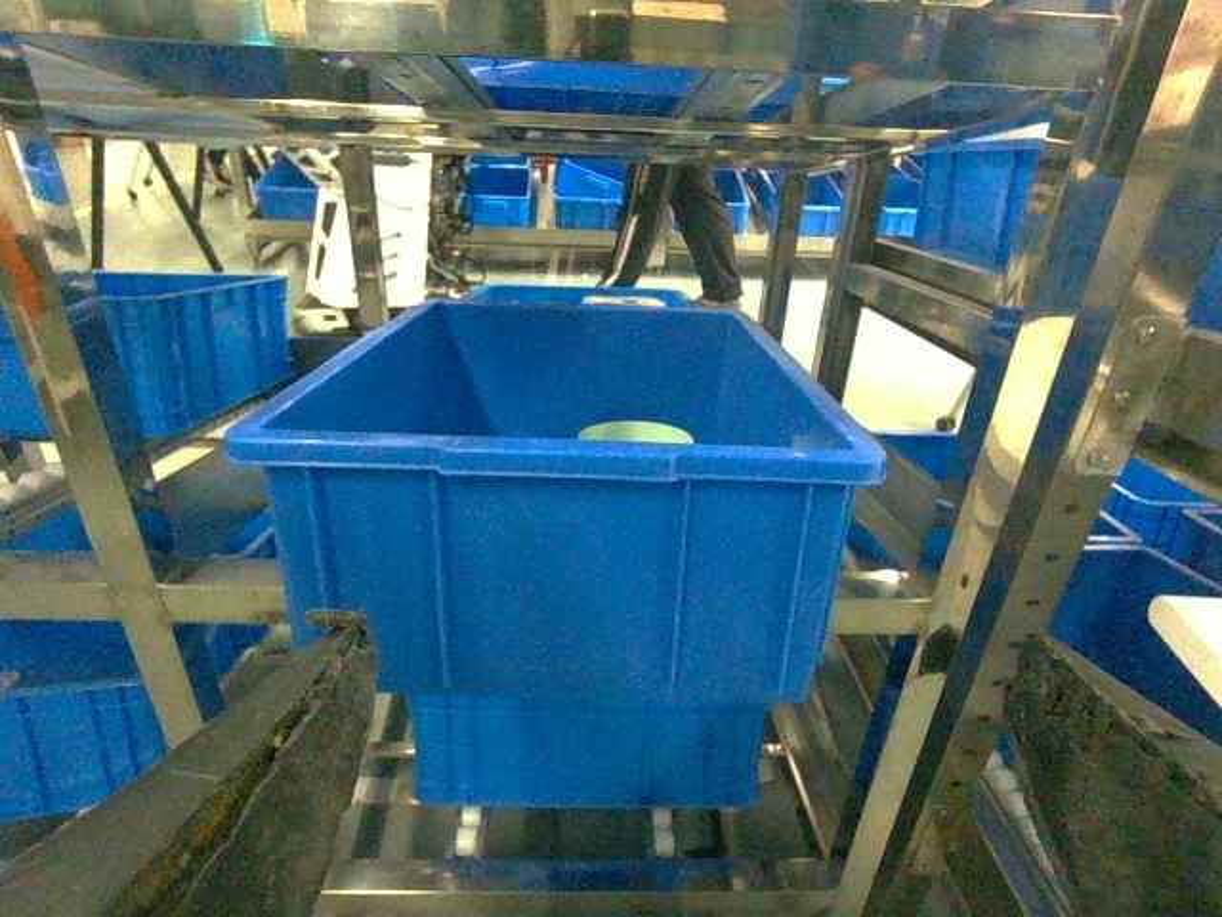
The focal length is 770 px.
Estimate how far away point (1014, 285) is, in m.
0.52
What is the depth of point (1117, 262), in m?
0.51
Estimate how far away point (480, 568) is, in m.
0.42
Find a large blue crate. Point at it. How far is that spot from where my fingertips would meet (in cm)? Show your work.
Where the fingertips would meet: pixel (690, 647), depth: about 10.1 cm
Large blue crate: pixel (516, 558), depth: about 42.3 cm
Forward = object depth - fingertip depth = 42.3 - 10.1 = 32.2 cm
Right of the fingertips: about -6.7 cm
Down from the fingertips: about 2.4 cm
Distance = sqrt(forward^2 + right^2 + down^2) = sqrt(32.2^2 + (-6.7)^2 + 2.4^2) = 33.0 cm
